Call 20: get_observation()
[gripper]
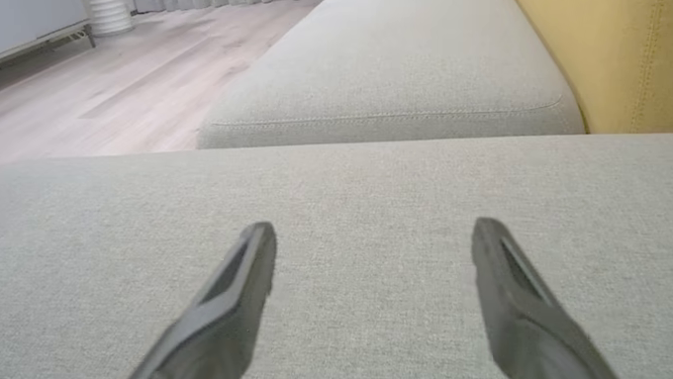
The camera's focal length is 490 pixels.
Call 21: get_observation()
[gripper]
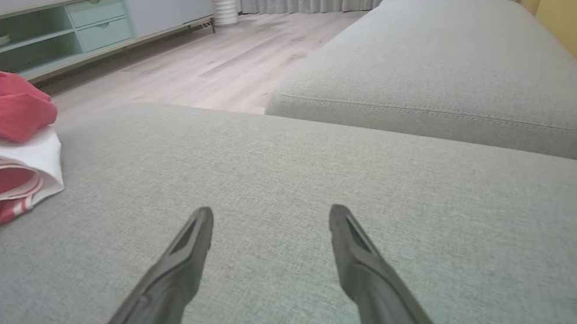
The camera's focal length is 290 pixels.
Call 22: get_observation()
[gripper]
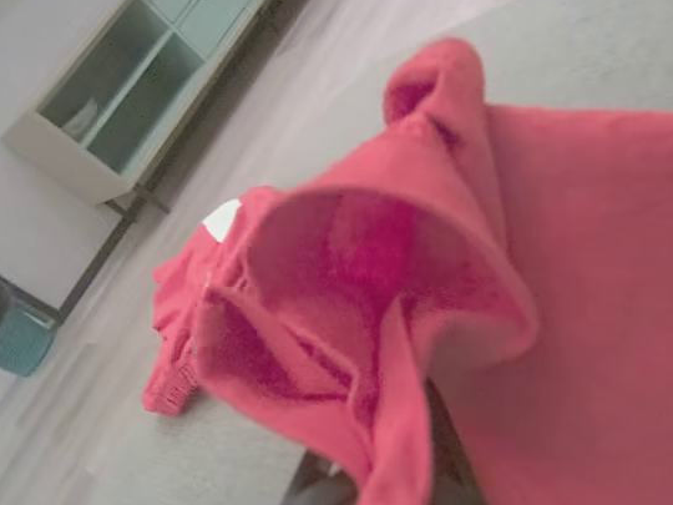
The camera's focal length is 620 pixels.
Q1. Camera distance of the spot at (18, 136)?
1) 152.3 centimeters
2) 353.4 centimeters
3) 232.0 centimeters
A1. 3

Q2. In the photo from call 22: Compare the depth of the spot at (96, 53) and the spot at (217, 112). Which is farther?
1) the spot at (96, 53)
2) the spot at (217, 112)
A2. 2

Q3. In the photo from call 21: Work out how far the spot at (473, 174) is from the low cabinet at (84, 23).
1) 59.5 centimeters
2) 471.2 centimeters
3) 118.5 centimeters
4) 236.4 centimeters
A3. 4

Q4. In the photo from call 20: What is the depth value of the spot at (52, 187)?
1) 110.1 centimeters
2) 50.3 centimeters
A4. 2

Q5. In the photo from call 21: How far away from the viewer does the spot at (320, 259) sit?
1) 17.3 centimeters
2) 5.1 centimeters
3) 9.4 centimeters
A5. 1

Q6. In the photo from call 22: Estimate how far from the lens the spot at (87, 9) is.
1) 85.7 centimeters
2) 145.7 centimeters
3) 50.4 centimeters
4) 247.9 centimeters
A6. 4

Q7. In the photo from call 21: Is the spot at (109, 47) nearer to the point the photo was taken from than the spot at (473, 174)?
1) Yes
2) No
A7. 2

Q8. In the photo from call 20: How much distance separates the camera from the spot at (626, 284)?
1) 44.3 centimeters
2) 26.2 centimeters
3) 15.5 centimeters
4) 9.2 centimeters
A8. 2

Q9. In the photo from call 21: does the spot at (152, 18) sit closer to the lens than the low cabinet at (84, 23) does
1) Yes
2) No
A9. 2

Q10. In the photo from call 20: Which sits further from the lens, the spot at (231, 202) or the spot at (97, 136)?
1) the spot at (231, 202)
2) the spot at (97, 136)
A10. 2

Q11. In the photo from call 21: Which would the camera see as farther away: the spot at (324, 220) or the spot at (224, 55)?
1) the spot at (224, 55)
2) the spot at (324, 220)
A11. 1

